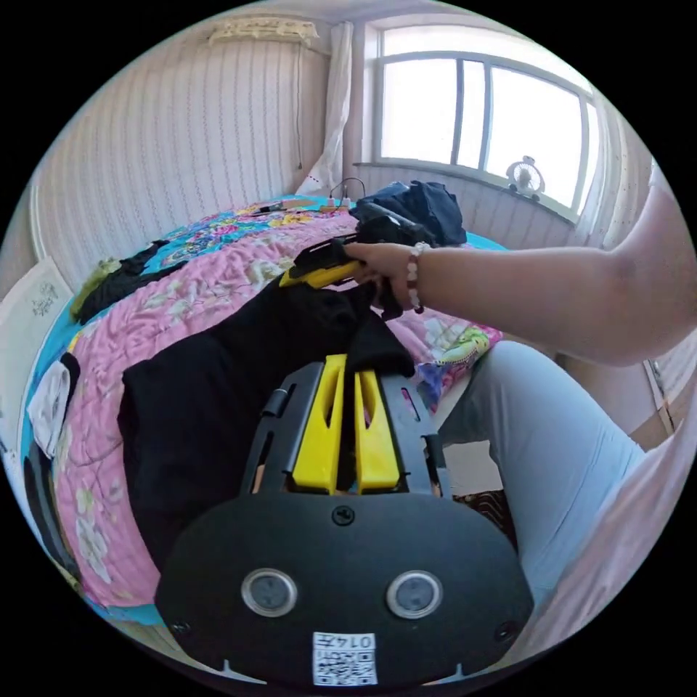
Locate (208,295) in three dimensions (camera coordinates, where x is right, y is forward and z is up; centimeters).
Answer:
(-46.1, 54.4, 19.4)

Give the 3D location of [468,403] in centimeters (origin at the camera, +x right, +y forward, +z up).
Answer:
(31.2, 48.4, -12.7)

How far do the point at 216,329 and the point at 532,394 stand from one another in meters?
0.631

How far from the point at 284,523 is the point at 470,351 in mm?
502

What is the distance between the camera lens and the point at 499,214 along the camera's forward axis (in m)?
1.328

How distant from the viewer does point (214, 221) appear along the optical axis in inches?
52.61

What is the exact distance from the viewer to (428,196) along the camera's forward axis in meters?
0.658

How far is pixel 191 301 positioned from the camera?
1.695ft

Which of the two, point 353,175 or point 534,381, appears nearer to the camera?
point 534,381

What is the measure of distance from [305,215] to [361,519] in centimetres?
161.0

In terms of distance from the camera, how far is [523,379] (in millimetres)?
340

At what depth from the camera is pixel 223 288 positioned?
1.878ft

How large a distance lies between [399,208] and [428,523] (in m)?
0.874

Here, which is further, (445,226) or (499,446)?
(445,226)

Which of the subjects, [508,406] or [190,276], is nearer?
[508,406]

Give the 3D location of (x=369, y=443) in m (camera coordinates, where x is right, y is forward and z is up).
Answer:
(0.007, 0.072, -0.033)

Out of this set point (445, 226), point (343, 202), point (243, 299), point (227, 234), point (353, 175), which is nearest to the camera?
point (243, 299)

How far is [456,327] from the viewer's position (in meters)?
0.479

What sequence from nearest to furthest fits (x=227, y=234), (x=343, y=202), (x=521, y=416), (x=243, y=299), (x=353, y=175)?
(x=521, y=416), (x=243, y=299), (x=227, y=234), (x=343, y=202), (x=353, y=175)

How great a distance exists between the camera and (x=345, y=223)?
1046 millimetres

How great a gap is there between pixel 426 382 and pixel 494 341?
292 millimetres

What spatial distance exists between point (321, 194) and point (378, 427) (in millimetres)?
2919

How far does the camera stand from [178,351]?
0.942 ft
